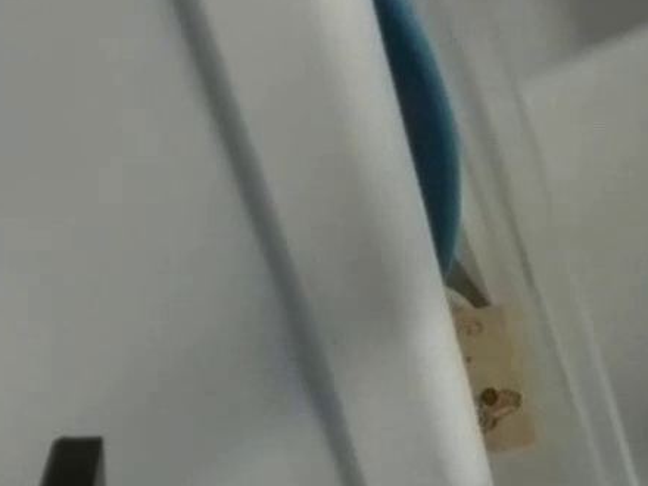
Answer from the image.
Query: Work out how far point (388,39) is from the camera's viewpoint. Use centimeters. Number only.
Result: 19.8
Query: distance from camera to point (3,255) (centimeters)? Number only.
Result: 20.1
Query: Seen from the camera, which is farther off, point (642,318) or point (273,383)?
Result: point (642,318)
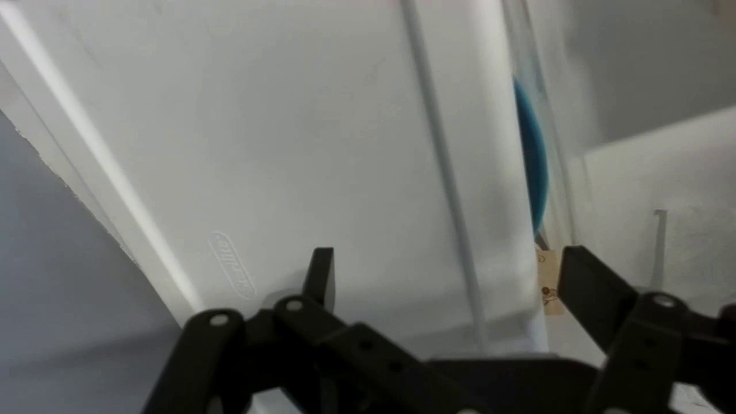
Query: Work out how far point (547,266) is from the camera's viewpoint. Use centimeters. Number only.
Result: 27.6
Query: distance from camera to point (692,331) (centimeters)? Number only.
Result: 11.0
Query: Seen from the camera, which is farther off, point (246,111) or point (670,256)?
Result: point (670,256)
